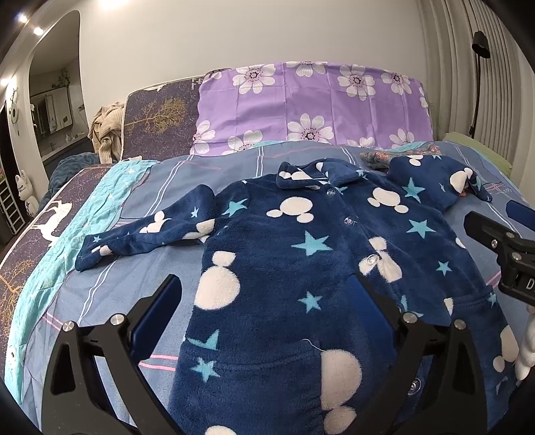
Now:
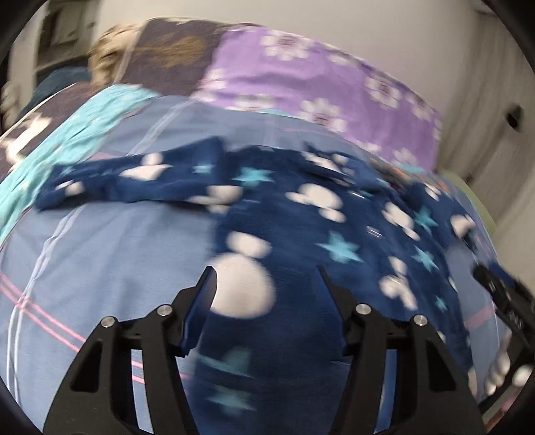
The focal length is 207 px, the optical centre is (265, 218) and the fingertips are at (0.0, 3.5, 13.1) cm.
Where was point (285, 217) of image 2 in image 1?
[259, 231]
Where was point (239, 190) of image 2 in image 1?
[217, 220]
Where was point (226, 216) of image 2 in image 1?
[208, 242]
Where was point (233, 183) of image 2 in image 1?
[218, 217]
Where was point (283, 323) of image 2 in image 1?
[251, 310]
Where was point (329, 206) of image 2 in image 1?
[305, 211]
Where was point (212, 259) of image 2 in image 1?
[203, 275]
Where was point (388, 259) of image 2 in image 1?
[368, 241]
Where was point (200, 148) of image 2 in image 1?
[189, 197]
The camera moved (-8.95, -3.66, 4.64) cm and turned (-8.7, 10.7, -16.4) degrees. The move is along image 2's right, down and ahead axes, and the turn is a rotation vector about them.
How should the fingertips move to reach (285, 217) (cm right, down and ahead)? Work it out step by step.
In image 1: (259, 231)
Lens distortion: small
With the camera's turn undone = (259, 231) rotated by (8.7, -10.7, 16.4) degrees = (221, 192)
Parallax in x = 221 - 285 = -64 px
Pixels from centre = 221 - 265 = -44 px
Depth = (focal length · move right - pixels from centre · move ahead) / parallax = (207 · (-8.95) - (-44) · 4.64) / (-64) = (-1852.65 - (-204.16)) / (-64) = -1648.49 / (-64) = 25.8 cm
Right of the camera = (x - centre x) · depth / focal length = (285 - 265) · 25.8 / 207 = 2.5 cm
Down from the camera = (y - centre y) · depth / focal length = (217 - 218) · 25.8 / 207 = -0.1 cm
Offset = (right, down, depth) - fingertips = (2.5, -0.1, 25.8) - (0.0, 3.5, 13.1) = (2.5, -3.6, 12.7) cm
If I closed now, would that point be between the fingertips? no
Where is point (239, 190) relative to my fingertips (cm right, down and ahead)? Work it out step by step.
In image 1: (217, 220)
Lens distortion: small
With the camera's turn undone = (217, 220) rotated by (8.7, -10.7, 16.4) degrees = (179, 167)
Parallax in x = 179 - 239 = -60 px
Pixels from centre = 179 - 265 = -86 px
Depth = (focal length · move right - pixels from centre · move ahead) / parallax = (207 · (-8.95) - (-86) · 4.64) / (-60) = (-1852.65 - (-399.04)) / (-60) = -1453.61 / (-60) = 24.2 cm
Right of the camera = (x - centre x) · depth / focal length = (239 - 265) · 24.2 / 207 = -3.0 cm
Down from the camera = (y - centre y) · depth / focal length = (190 - 218) · 24.2 / 207 = -3.3 cm
Offset = (right, down, depth) - fingertips = (-3.0, -3.3, 24.2) - (0.0, 3.5, 13.1) = (-3.0, -6.8, 11.1) cm
If I closed now, would that point be between the fingertips? no
